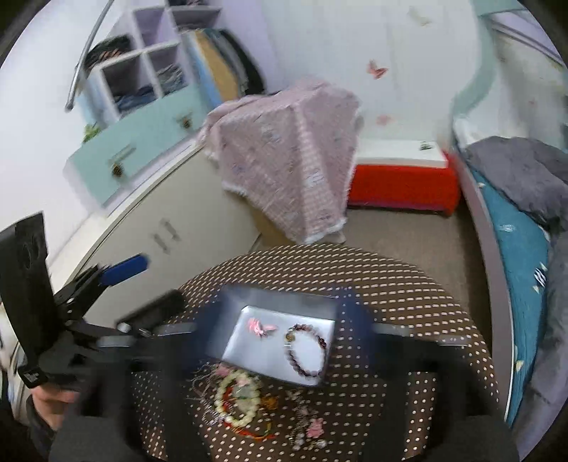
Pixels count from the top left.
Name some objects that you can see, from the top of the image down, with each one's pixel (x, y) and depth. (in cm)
folded clothes: [171, 79]; 79.7 cm
folded clothes: [126, 103]; 60.5 cm
pink patterned cloth: [290, 152]; 83.2 cm
red storage bench: [404, 174]; 107.1 cm
white cabinet: [187, 225]; 88.4 cm
pink hair clip: [255, 326]; 27.0 cm
dark red bead bracelet: [290, 336]; 24.8 cm

